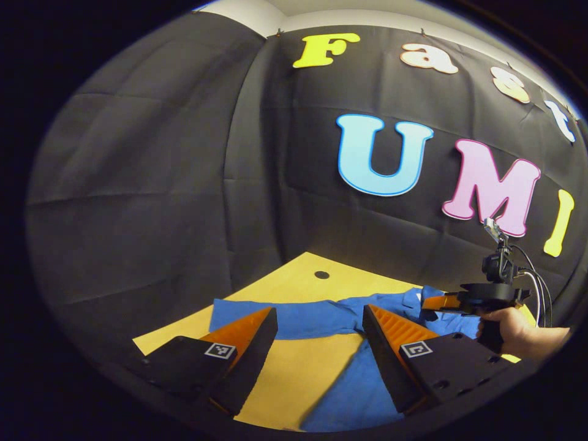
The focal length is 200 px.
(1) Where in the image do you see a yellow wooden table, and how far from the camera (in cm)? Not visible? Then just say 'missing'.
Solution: (293, 288), 58.0 centimeters
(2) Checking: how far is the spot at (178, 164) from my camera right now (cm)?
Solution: Approximately 61.4 centimeters.
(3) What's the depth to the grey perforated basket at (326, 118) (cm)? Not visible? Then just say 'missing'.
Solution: missing
